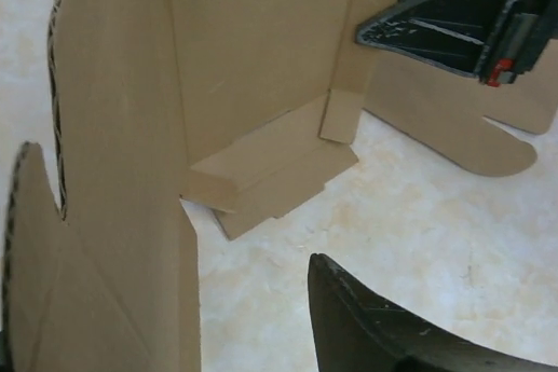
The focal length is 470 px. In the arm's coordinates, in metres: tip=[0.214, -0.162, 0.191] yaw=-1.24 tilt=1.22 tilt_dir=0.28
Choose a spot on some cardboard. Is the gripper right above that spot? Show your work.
Cardboard: pixel (434, 102)
Spot straight below the gripper: (185, 320)
Offset right in the image ≈ 0.210 m
Offset up in the image ≈ 0.189 m
Image right, in the arm's axes = (cos(yaw), sin(yaw)) = (cos(-1.24), sin(-1.24)) = (0.325, -0.946)
Image up, in the arm's axes = (-sin(yaw), cos(yaw)) = (0.946, 0.325)
Move = offset right · image right + offset up · image up = 0.210 · (0.325, -0.946) + 0.189 · (0.946, 0.325) = (0.247, -0.137) m
New position = tip + move = (0.214, -0.162) + (0.247, -0.137) = (0.461, -0.299) m
Distance to move = √(0.247² + (-0.137)²) = 0.282 m
Lined up (within 0.02 m)? 0.282 ≥ 0.02, so no
